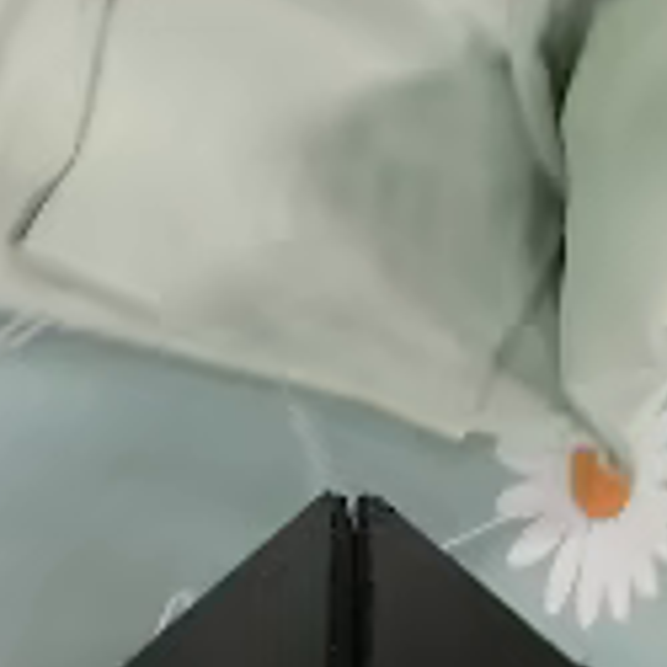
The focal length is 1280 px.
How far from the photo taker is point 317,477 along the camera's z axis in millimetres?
421

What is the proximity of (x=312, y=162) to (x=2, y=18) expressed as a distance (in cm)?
11.0

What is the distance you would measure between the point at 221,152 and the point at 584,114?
170mm

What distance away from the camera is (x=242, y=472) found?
0.403m

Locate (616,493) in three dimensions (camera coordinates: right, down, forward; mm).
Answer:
(113, 64, 510)

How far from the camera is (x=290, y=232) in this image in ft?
1.366

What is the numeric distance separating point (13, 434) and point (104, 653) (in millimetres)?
70

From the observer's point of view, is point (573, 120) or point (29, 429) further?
point (573, 120)

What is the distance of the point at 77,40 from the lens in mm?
372

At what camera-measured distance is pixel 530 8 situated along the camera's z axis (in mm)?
484

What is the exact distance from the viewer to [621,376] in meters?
0.513

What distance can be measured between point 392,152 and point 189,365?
0.358ft

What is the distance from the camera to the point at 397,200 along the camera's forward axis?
1.456ft

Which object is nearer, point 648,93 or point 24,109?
point 24,109

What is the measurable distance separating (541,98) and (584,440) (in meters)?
0.133

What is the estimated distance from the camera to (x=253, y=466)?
0.406 meters

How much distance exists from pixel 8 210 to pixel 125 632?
127mm

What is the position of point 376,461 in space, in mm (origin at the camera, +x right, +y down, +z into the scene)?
(15, 44, 436)

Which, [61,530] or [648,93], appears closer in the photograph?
[61,530]

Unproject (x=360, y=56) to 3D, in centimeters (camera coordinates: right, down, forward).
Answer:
(0.9, -9.4, 43.5)

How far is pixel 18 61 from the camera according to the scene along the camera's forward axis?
36.1cm
